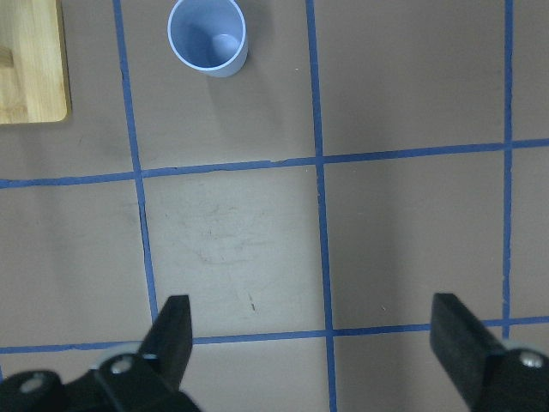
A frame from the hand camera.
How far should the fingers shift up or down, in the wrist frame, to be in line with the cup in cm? 17.5 up
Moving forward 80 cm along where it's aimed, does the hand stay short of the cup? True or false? false
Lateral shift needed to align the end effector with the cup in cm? 10.7 to the left
